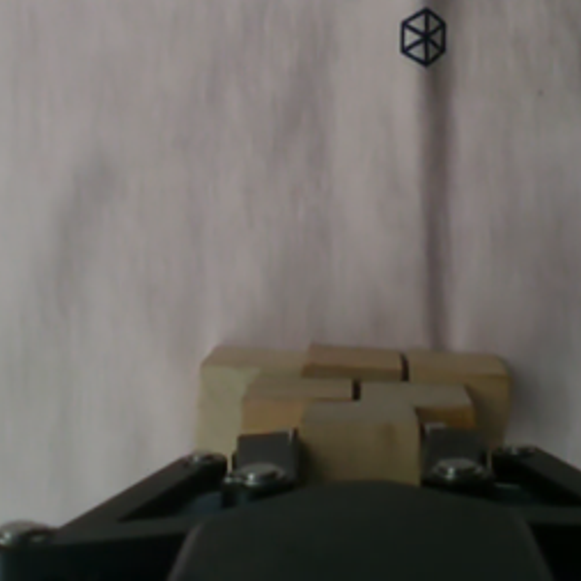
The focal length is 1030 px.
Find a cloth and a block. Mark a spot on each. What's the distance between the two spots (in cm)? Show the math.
Cloth: at (51, 141), depth ≈ 33.4 cm
Block: at (336, 361), depth ≈ 31.3 cm
Difference across the image ≈ 11.4 cm
Depth difference = 33.4 − 31.3 = 2.1 cm
Total distance = √(difference across the image² + depth difference²) = √(11.4² + 2.1²) = 11.6 cm
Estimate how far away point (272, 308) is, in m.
0.34
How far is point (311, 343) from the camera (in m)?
0.34
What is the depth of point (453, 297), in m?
0.34
